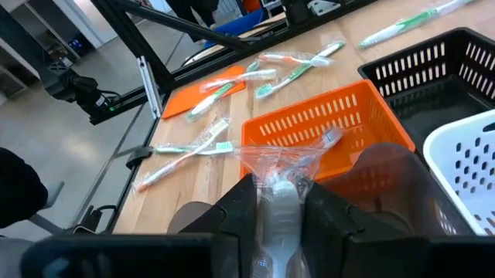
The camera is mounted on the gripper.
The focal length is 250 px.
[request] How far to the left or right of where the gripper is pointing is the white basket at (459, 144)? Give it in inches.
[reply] 5.1 in to the right
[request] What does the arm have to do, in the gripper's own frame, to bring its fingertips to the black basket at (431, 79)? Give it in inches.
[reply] 8.1 in to the right / 0.8 in up / 8.0 in forward
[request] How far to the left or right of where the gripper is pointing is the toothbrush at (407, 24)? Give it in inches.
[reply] 9.5 in to the right
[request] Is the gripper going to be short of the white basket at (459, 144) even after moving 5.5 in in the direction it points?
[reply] no
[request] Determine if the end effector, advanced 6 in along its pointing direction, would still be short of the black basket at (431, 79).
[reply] yes
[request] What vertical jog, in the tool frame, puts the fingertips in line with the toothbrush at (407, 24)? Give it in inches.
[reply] 3.6 in up
